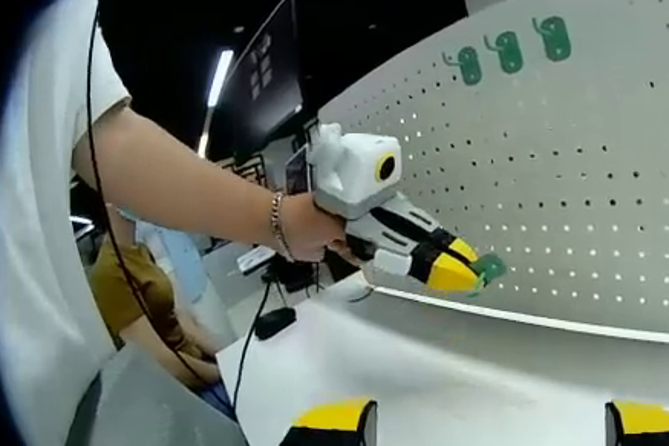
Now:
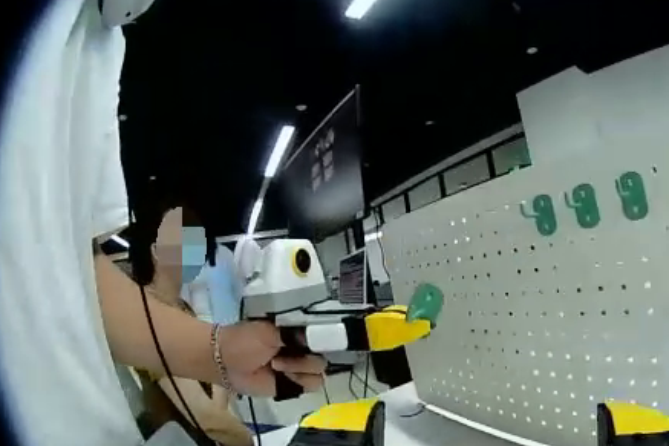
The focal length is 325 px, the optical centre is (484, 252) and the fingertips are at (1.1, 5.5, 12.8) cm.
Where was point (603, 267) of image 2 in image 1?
[529, 111]
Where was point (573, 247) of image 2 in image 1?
[498, 94]
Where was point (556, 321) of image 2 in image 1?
[486, 174]
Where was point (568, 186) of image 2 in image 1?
[491, 33]
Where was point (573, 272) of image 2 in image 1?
[499, 119]
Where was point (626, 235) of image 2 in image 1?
[550, 78]
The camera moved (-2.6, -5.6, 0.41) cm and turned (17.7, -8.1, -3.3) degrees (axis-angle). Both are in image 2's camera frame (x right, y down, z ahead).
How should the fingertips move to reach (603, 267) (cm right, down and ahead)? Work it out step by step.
Match in image 1: (529, 111)
Lens distortion: too large to triangulate
Estimated depth: about 30.9 cm
Right of the camera: about 11.9 cm
Down from the camera: about 1.5 cm
Offset = (right, down, depth) - fingertips = (11.9, 1.5, 30.9) - (1.1, 5.5, 12.8) = (10.8, -4.0, 18.1) cm
Between the fingers? no
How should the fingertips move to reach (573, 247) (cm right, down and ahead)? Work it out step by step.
Match in image 1: (498, 94)
Lens distortion: too large to triangulate
Estimated depth: about 33.1 cm
Right of the camera: about 9.3 cm
Down from the camera: about -0.5 cm
Offset = (right, down, depth) - fingertips = (9.3, -0.5, 33.1) - (1.1, 5.5, 12.8) = (8.2, -6.0, 20.3) cm
Between the fingers? no
